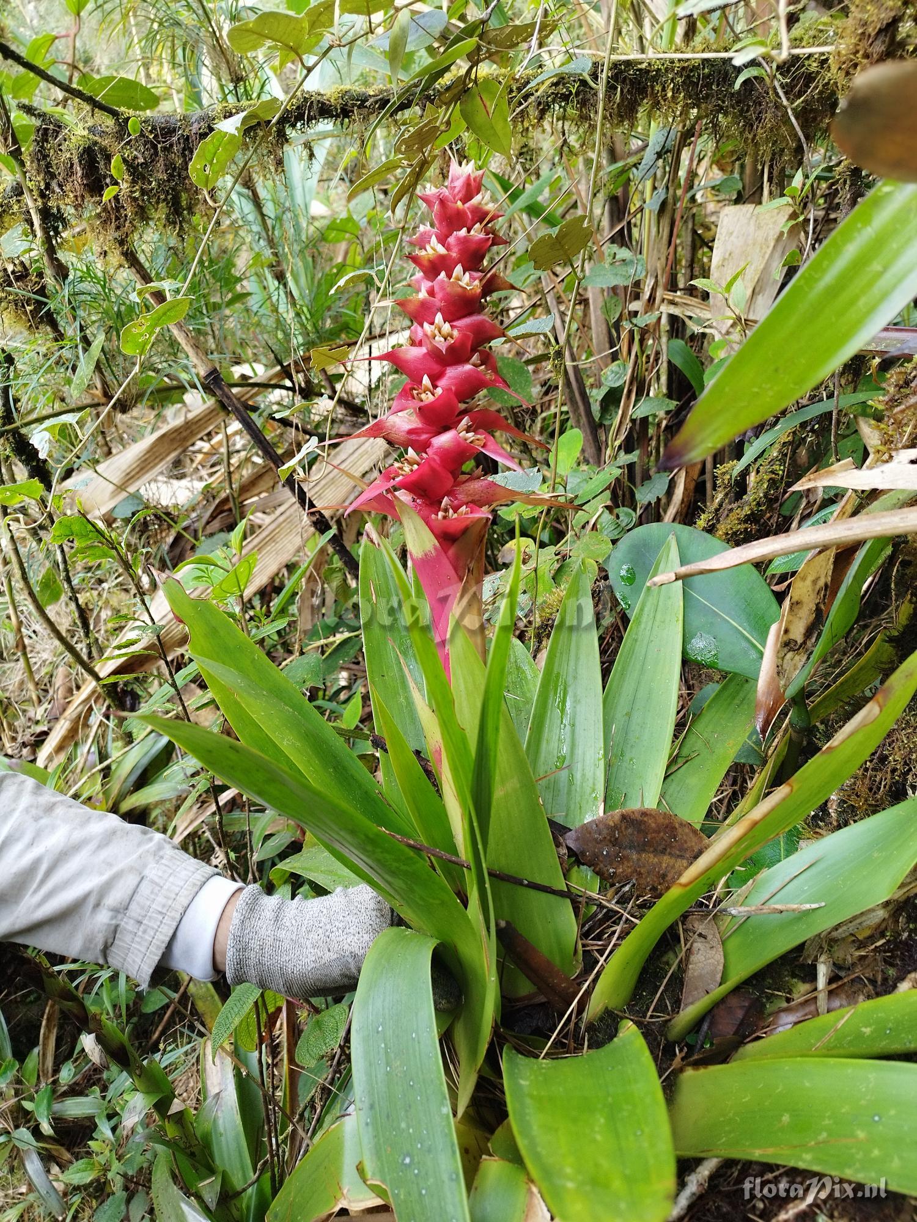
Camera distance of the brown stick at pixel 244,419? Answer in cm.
81.1

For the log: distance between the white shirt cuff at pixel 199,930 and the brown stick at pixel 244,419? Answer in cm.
43.5

